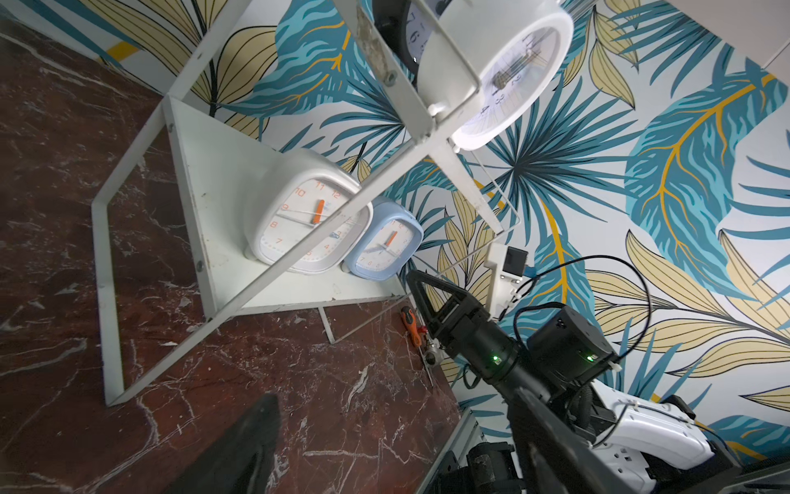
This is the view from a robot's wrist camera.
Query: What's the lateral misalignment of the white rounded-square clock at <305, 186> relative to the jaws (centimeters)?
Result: For the white rounded-square clock at <305, 186>: 6.6 cm to the left.
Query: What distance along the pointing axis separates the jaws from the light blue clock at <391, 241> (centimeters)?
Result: Around 24.1 cm forward.
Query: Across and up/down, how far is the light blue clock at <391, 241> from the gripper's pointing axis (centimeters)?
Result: The sideways and vertical offset from the gripper's axis to the light blue clock at <391, 241> is 0.4 cm to the left and 5.9 cm down.
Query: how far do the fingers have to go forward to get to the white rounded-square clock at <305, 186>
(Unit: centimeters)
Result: The white rounded-square clock at <305, 186> is 14.2 cm ahead.
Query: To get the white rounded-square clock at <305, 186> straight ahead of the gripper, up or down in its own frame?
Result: To aim directly at the white rounded-square clock at <305, 186>, the end effector must shift, in its own frame, up.
